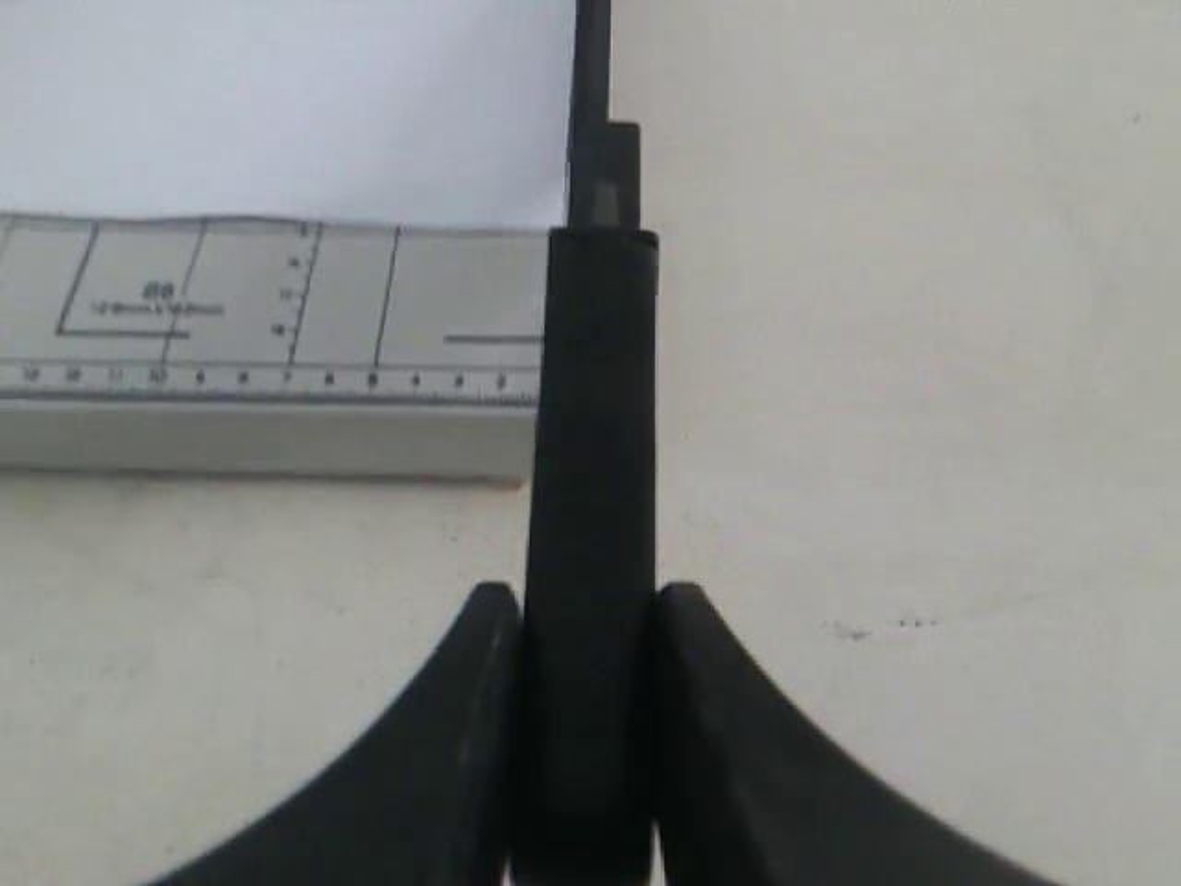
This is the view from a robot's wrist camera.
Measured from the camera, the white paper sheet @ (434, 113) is 26 cm away.
